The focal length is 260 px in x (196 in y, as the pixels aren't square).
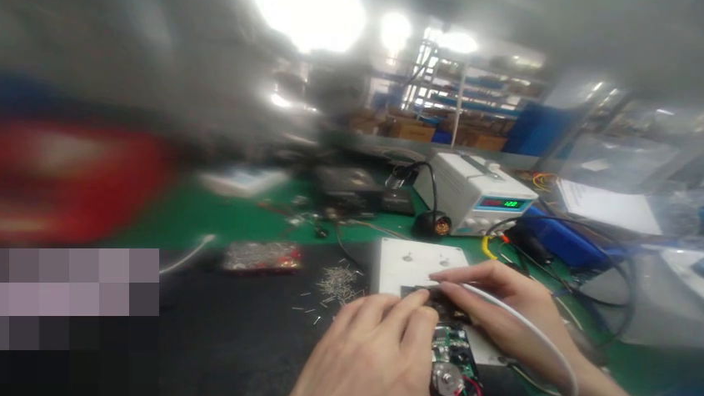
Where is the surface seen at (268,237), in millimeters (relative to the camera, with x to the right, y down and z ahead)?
(-131, 85, 428)

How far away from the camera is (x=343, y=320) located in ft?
0.63

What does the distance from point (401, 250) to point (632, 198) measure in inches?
26.02

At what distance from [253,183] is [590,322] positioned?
674 mm

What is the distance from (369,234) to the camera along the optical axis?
0.47 metres

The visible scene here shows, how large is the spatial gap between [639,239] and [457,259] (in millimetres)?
469

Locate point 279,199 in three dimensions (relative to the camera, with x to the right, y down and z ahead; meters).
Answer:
(-0.139, 0.006, 0.541)

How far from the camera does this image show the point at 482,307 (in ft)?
0.65

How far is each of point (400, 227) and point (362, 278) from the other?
0.604 ft

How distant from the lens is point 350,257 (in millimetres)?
410

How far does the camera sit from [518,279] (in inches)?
7.85

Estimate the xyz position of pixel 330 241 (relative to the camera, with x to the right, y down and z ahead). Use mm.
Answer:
(-36, 98, 441)

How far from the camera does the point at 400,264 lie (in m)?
0.31

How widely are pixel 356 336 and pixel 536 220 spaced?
1.793 ft

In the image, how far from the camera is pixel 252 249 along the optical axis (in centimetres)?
38.3

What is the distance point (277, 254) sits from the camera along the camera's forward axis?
0.38 metres

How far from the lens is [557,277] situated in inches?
16.07
